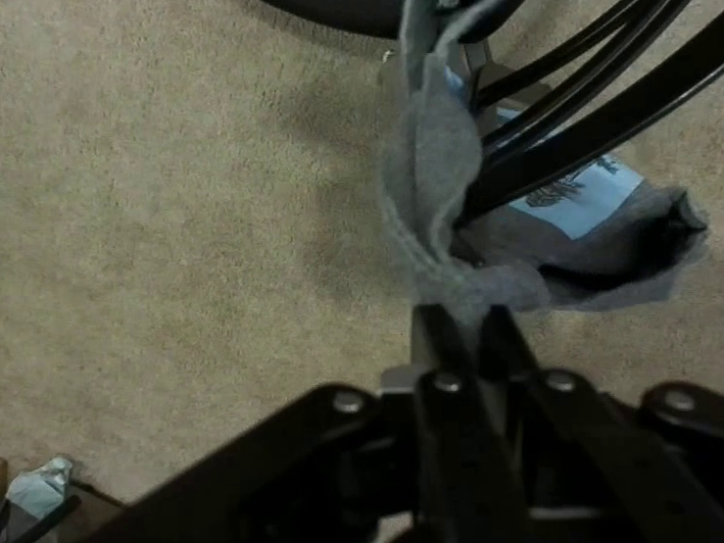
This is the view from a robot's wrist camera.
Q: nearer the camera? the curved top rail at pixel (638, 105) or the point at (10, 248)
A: The curved top rail at pixel (638, 105) is nearer.
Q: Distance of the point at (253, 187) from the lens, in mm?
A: 1286 mm or so.
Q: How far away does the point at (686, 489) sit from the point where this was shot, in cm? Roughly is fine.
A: The depth is 9 cm.
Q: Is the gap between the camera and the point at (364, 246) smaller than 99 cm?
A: nope
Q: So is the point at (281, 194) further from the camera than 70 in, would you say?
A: nope
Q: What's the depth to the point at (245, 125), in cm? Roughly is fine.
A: Roughly 126 cm from the viewpoint.
